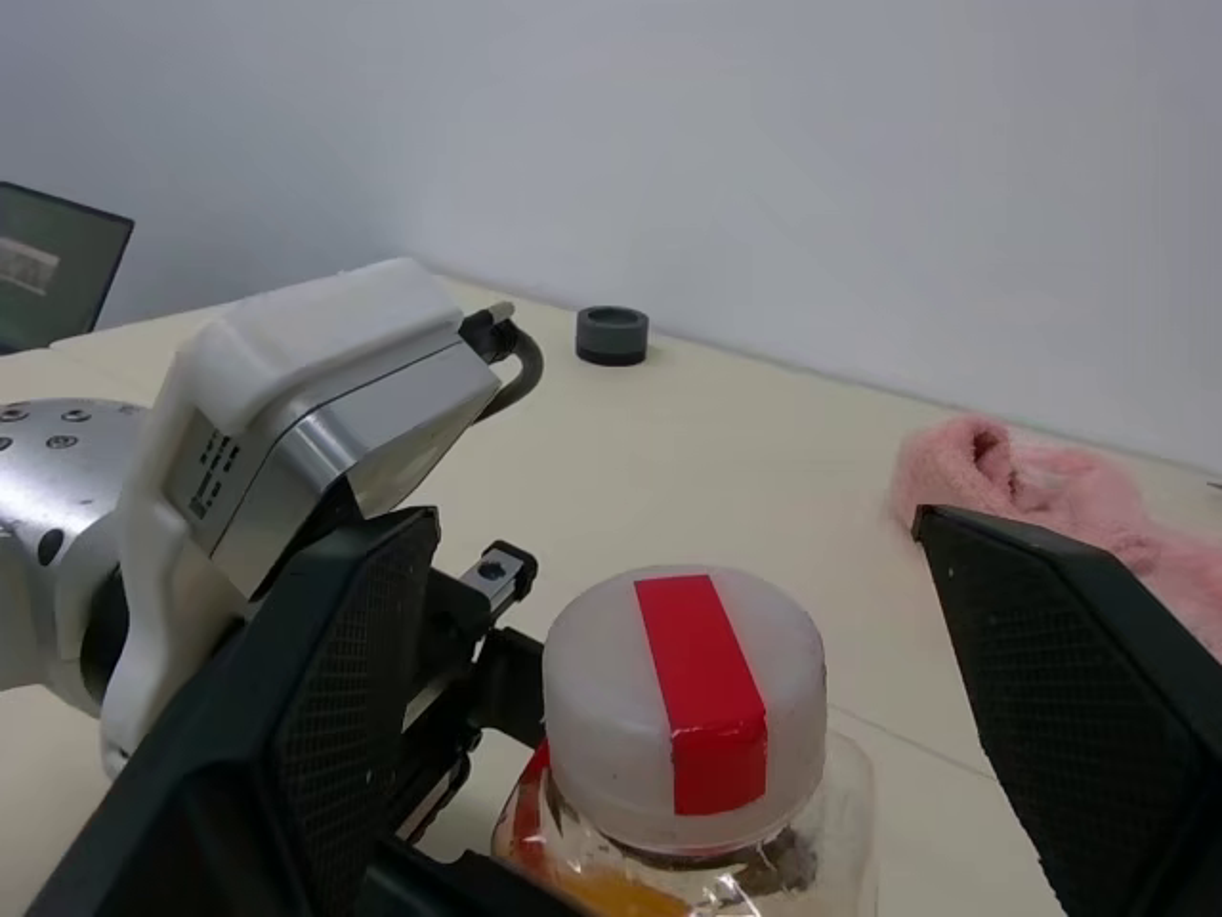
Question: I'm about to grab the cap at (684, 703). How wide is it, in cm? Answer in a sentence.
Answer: For the cap at (684, 703), the width is 3.7 centimeters.

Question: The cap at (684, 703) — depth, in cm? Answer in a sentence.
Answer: The cap at (684, 703) sits 9.4 centimeters from the camera.

